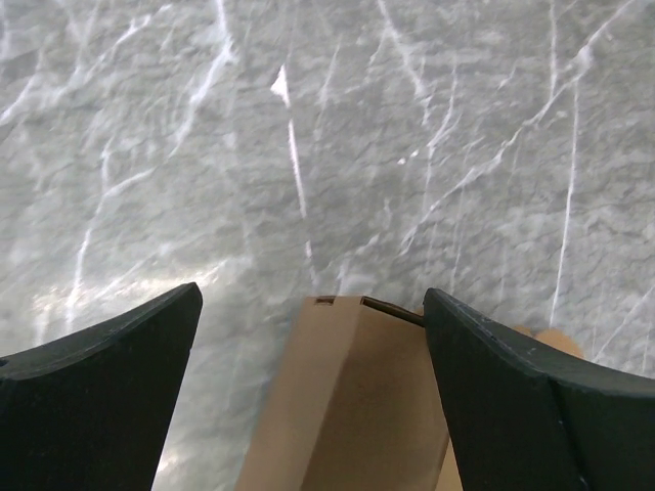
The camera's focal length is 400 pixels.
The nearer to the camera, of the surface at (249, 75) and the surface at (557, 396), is the surface at (557, 396).
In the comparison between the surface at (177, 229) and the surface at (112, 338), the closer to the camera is the surface at (112, 338).
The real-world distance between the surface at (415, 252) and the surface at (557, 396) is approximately 19.1 centimetres.
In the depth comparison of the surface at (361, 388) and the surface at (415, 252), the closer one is the surface at (361, 388).
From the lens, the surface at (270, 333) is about 23.0 centimetres away.
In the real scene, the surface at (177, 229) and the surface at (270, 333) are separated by 8.0 centimetres, point to point.
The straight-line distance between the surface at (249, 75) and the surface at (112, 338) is 20.3 centimetres.
